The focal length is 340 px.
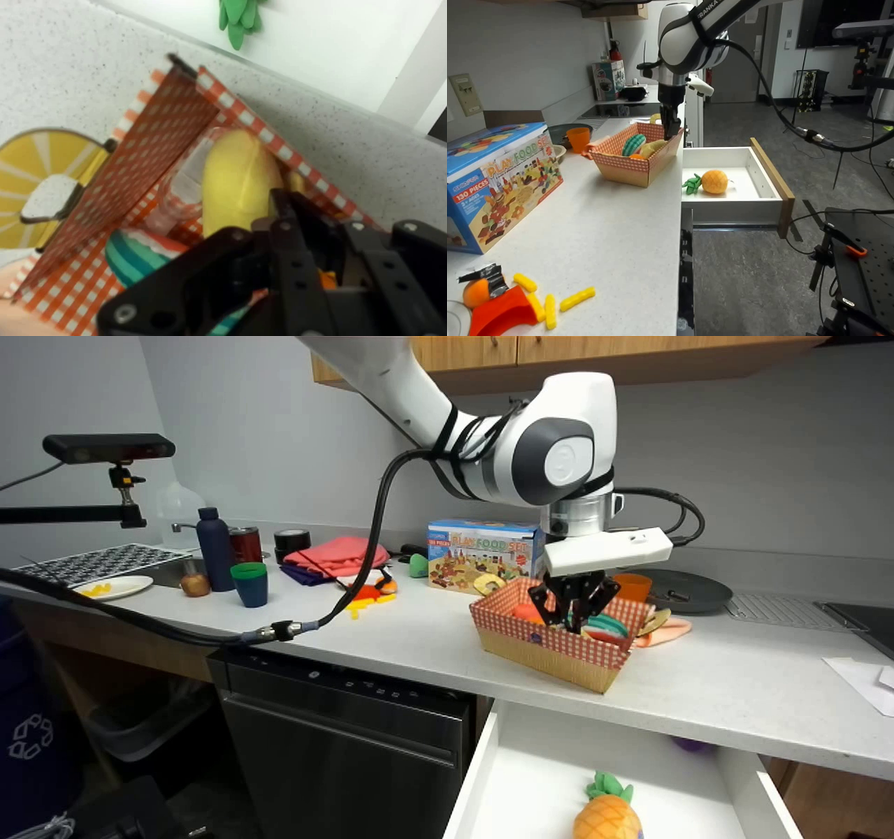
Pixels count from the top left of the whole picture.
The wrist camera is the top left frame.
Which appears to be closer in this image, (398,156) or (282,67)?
(398,156)

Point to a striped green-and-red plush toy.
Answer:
[135, 258]

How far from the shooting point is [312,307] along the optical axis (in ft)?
0.260

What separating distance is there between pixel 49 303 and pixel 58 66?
6.47 inches

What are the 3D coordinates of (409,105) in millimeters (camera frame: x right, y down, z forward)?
(168, -56, 308)

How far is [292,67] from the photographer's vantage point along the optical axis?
1.195 feet

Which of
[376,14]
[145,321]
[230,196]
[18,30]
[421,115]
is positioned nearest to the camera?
[145,321]

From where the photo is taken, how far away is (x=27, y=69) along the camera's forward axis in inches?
9.61

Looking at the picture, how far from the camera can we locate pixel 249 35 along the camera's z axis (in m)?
0.358

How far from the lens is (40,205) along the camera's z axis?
0.962 feet

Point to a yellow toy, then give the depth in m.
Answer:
(235, 181), 0.167 m

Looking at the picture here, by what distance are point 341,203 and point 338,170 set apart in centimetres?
9.7

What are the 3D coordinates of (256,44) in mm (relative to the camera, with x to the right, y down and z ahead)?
(35, -130, 360)

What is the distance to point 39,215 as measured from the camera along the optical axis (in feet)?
0.976

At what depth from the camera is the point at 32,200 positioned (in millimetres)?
292

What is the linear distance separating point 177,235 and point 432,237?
0.662 ft

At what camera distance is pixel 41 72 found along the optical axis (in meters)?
0.244

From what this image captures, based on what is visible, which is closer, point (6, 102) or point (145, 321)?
point (145, 321)

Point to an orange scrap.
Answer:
(327, 279)

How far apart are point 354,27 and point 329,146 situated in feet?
0.569
